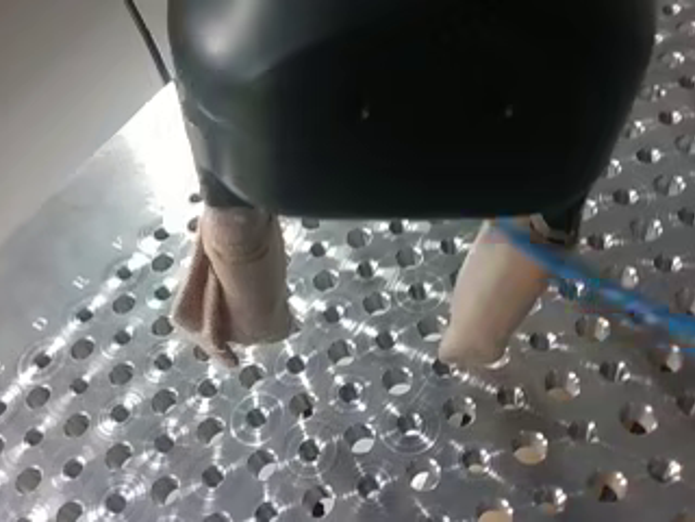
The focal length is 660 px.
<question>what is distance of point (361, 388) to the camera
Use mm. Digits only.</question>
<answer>191</answer>
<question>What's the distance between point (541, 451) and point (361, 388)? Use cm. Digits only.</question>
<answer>5.2</answer>
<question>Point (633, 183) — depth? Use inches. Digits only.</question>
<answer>8.5</answer>
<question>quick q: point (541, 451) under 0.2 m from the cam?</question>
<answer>yes</answer>
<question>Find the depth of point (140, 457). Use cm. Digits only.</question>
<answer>19.2</answer>
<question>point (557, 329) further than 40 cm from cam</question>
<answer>no</answer>
